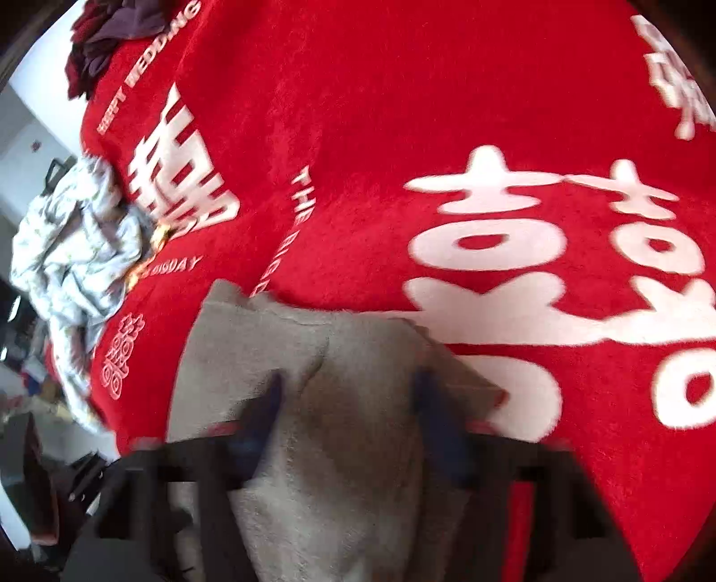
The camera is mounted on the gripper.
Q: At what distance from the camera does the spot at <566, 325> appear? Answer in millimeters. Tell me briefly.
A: Measured from the camera, the spot at <566, 325> is 143 mm away.
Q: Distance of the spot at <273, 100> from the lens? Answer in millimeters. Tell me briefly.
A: From where the picture was taken, the spot at <273, 100> is about 291 mm away.
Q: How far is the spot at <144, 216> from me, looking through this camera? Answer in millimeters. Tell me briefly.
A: The spot at <144, 216> lies at roughly 539 mm from the camera.
